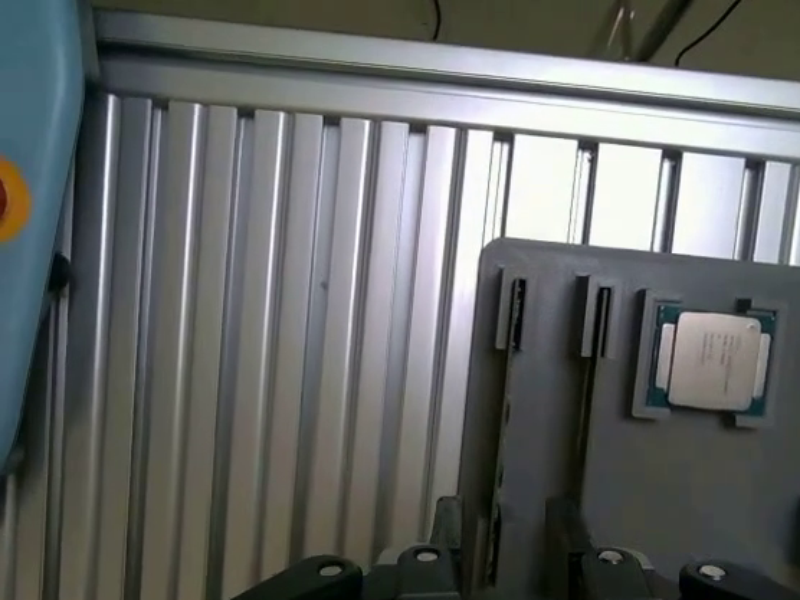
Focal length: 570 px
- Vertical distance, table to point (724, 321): 0.9 inches.
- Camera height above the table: 10.6 inches.
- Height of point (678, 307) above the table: 0.8 inches.
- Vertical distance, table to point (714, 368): 0.9 inches.
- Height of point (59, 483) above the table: 0.0 inches.
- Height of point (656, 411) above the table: 0.8 inches.
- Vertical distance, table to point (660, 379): 0.8 inches.
